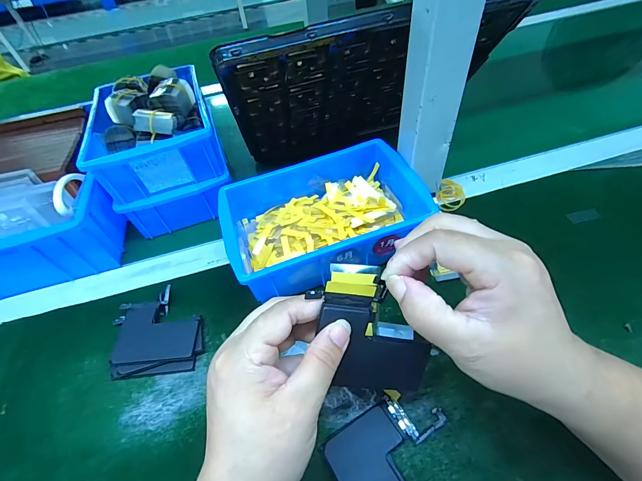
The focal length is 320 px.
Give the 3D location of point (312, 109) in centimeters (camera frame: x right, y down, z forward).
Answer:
(-1.0, -16.0, 39.3)

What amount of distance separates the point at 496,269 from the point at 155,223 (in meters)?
0.38

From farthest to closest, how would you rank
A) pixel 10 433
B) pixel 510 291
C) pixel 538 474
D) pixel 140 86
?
1. pixel 140 86
2. pixel 10 433
3. pixel 538 474
4. pixel 510 291

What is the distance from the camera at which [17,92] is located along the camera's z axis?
0.79m

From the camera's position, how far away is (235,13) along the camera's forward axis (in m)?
0.90

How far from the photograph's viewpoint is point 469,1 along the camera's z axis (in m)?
0.23

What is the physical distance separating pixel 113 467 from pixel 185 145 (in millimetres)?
289

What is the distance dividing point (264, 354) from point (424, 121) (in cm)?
24.9

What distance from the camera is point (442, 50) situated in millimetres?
254

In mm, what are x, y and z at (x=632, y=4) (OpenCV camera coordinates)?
(1027, -778, 1061)

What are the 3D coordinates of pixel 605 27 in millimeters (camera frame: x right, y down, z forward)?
(1013, -759, 1145)

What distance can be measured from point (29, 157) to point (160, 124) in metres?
0.72

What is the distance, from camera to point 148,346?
0.30 meters

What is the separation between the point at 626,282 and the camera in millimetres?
315

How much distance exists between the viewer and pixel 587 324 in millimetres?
290

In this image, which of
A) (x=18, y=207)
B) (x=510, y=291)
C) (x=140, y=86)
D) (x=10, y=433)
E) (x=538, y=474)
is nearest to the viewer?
(x=510, y=291)

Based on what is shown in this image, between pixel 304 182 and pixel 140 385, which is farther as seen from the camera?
pixel 304 182

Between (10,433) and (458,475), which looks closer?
(458,475)

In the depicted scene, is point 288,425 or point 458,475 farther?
point 458,475

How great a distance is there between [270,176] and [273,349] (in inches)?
9.38

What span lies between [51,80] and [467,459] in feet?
3.69

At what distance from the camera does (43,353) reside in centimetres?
31.8

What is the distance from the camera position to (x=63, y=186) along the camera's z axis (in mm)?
369
